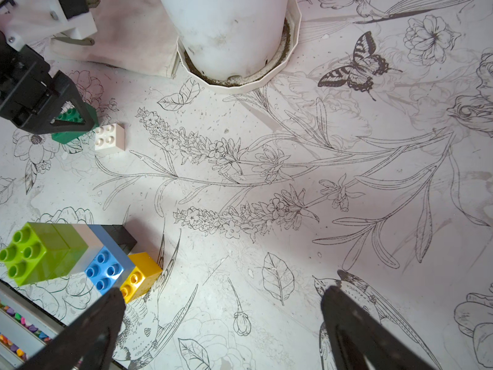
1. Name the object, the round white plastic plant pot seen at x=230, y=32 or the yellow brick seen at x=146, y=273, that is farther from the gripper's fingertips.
round white plastic plant pot
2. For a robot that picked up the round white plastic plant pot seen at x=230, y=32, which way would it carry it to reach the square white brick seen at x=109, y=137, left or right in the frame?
left
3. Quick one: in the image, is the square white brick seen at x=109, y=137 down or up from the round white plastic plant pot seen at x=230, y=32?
down
